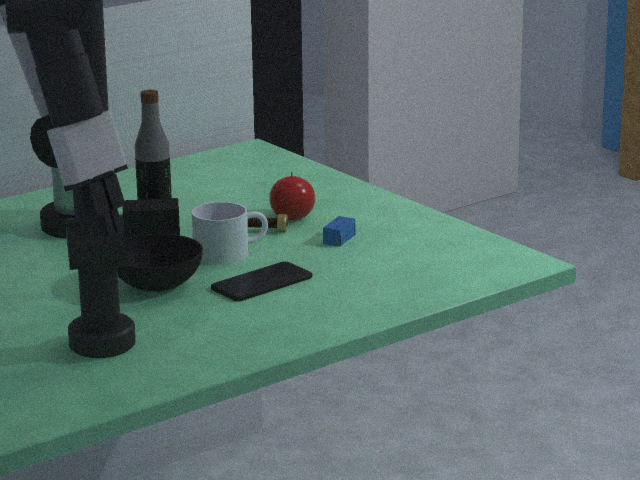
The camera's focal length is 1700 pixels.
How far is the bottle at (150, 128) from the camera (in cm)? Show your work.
True size ≈ 18.9 cm
Edges: (149, 90), (154, 198)
Size in the image = √((154 − 149)² + (198 − 90)²) = 108 px
Distance from the camera = focal length × true size / size in the image = 1700 × 18.9 / 108 = 297.5 cm
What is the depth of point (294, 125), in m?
4.667
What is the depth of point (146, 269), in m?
2.616
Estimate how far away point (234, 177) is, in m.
3.190
